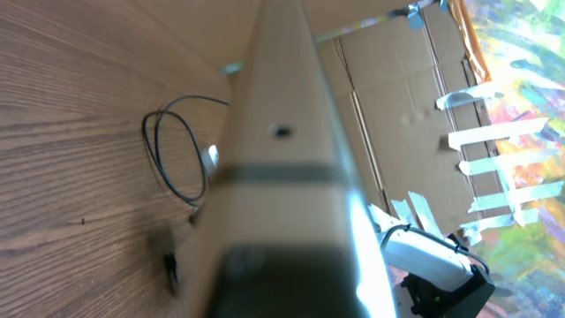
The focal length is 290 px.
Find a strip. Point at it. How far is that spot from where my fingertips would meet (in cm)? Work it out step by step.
Where the fingertips would meet: pixel (280, 261), depth ≈ 9.5 cm
Strip: pixel (500, 131), depth ≈ 102.8 cm
Ahead = object depth - fingertip depth = 102.8 - 9.5 = 93.3 cm
Right of the fingertips ≈ 78.9 cm
Down from the fingertips ≈ -13.7 cm
Distance = √(ahead² + right² + down²) = √(93.3² + 78.9² + (-13.7)²) = 123.0 cm
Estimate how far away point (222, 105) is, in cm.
92.5
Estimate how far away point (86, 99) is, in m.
0.359
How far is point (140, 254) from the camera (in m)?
0.373
